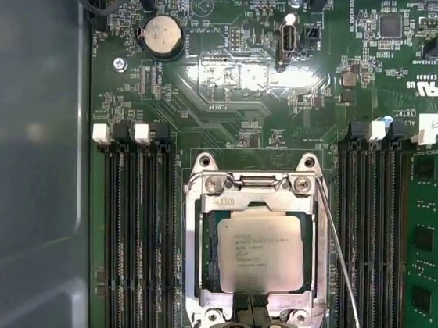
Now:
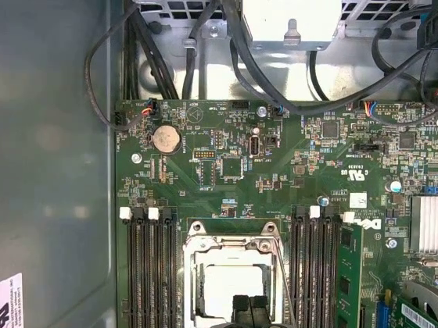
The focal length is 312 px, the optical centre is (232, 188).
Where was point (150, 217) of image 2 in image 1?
[137, 138]
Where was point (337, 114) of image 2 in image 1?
[400, 4]
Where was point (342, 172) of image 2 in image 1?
[408, 84]
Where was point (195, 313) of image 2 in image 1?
[202, 287]
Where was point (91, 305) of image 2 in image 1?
[43, 265]
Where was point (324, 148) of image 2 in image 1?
[382, 52]
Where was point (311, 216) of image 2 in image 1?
[372, 137]
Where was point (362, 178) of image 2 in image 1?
[436, 93]
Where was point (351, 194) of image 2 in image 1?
[421, 116]
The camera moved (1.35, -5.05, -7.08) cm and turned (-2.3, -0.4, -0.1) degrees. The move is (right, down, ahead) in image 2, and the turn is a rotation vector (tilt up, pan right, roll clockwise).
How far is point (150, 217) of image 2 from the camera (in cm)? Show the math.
Same point in image 1: (137, 138)
Lens distortion: small
Without the rotation = (137, 138) rotated by (2.3, 0.4, 0.1) degrees = (139, 125)
Disparity in y = 125 - 217 = -92 px
Pixels from centre = 125 - 188 = -63 px
Depth = (focal length * move down - pixels from centre * move ahead) / disparity = (312 * (-5.05) - (-63) * (-7.08)) / (-92) = (-1575.6 - 446.04) / (-92) = -2021.64 / (-92) = 22.0 cm
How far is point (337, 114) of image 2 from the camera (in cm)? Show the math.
Same point in image 1: (400, 4)
Lens distortion: small
Without the rotation = (400, 4) rotated by (2.3, 0.4, 0.1) degrees = (407, -14)
Disparity in y = -14 - 114 = -128 px
Pixels from centre = -14 - 188 = -202 px
Depth = (focal length * move down - pixels from centre * move ahead) / disparity = (312 * (-5.05) - (-202) * (-7.08)) / (-128) = (-1575.6 - 1430.16) / (-128) = -3005.76 / (-128) = 23.5 cm
